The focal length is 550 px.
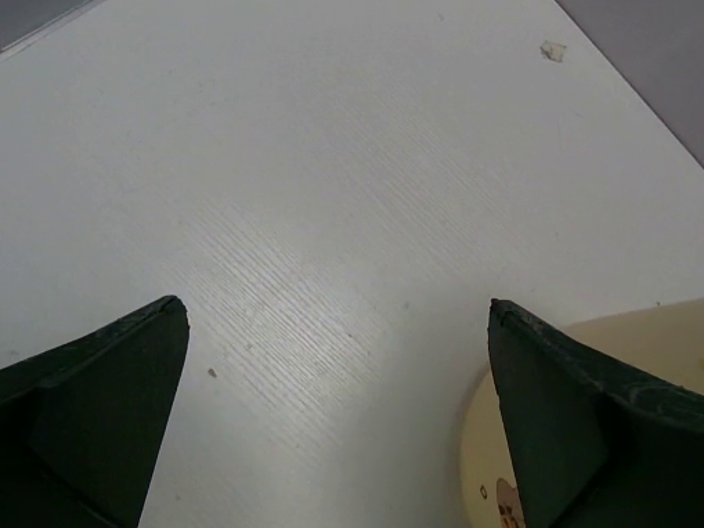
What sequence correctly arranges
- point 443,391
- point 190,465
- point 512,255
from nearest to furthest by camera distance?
point 190,465, point 443,391, point 512,255

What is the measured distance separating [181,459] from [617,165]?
0.462m

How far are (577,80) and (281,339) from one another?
38.6cm

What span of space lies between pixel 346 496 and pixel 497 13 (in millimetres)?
447

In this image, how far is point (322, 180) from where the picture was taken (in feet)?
1.377

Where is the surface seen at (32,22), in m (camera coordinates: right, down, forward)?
(-0.227, -0.172, 0.379)

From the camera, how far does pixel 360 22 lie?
1.509ft

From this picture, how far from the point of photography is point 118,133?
37.7 cm

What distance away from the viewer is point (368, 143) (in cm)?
43.9

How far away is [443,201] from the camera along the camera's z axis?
0.451m

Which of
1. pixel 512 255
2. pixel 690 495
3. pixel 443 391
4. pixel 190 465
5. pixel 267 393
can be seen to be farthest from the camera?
pixel 512 255

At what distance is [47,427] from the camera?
83mm

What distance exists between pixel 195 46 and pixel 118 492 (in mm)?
374

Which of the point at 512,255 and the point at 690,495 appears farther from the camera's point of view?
the point at 512,255

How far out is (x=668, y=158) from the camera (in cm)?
54.6

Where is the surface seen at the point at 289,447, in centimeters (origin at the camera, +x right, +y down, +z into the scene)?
(-4.2, 12.5, 37.3)

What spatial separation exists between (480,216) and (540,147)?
0.325 ft

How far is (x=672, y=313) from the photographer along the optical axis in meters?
0.280

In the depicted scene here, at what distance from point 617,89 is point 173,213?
1.478 feet

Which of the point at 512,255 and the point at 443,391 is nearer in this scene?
the point at 443,391

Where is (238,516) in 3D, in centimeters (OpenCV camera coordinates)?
(-7.3, 16.3, 35.4)

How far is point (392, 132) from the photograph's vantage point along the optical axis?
1.470ft

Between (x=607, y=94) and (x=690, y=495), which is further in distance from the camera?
(x=607, y=94)
